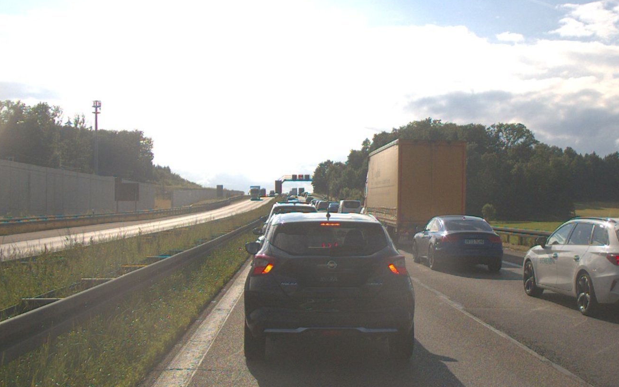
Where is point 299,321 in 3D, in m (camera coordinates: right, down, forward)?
(-0.10, 1.16, 7.36)

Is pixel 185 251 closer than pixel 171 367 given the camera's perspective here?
No

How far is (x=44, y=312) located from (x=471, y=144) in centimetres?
2412

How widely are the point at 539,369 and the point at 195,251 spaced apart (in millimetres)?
8932

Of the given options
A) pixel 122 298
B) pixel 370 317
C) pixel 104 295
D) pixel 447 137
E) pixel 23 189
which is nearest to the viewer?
pixel 370 317

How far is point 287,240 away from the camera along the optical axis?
24.7ft

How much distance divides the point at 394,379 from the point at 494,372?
0.98 meters

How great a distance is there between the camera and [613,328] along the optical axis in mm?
10062

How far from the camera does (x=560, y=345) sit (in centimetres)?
874

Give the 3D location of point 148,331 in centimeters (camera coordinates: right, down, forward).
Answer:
(-176, 144, 846)

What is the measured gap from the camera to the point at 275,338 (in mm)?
7614

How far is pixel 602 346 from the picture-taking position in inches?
339

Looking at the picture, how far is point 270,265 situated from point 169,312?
257 cm

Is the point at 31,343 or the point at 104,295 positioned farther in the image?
the point at 104,295

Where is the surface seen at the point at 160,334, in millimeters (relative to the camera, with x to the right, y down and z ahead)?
(-1647, 1488, 8550)

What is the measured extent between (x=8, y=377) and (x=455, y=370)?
158 inches

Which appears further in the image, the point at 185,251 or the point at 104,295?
the point at 185,251

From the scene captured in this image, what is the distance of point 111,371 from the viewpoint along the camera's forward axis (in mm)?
6495

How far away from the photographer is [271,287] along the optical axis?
7504mm

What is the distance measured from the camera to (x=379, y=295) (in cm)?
747

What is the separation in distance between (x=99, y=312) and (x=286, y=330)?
195 cm

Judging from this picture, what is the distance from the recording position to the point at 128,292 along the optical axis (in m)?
9.15

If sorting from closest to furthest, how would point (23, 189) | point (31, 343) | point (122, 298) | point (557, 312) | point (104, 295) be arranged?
point (31, 343)
point (104, 295)
point (122, 298)
point (557, 312)
point (23, 189)
